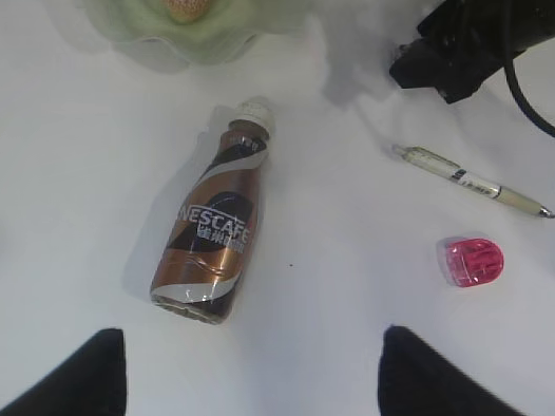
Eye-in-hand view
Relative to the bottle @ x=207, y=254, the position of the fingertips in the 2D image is lower.
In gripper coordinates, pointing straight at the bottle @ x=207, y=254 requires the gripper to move down.
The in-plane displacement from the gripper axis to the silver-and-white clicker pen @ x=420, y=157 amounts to 0.143 meters to the right and 0.030 meters down.
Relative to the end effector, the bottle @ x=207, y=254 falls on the left.
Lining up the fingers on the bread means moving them 0.056 meters to the left and 0.086 meters up.
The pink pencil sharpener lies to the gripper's right.
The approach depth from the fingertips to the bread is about 0.338 meters.
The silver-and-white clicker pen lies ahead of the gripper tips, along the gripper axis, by 0.328 meters.
